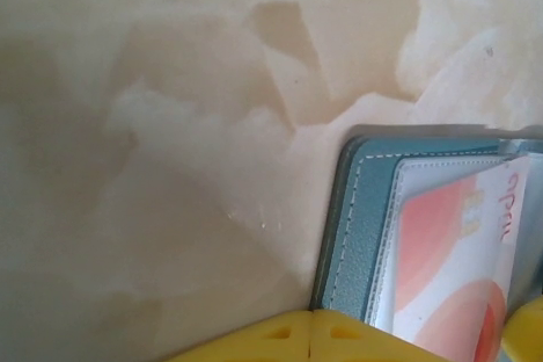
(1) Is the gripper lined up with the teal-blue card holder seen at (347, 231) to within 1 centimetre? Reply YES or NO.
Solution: NO
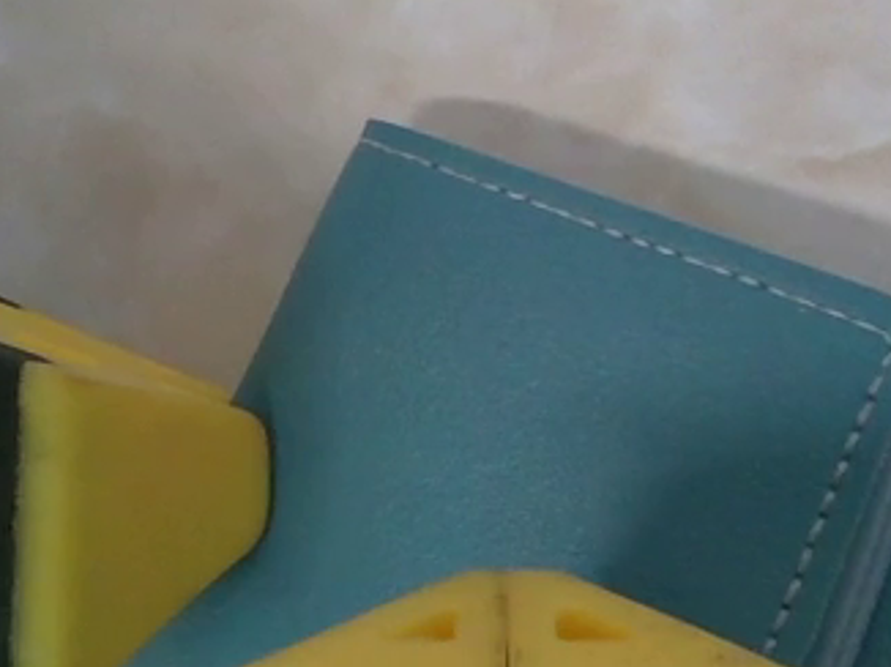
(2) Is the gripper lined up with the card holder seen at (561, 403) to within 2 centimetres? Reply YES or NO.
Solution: YES
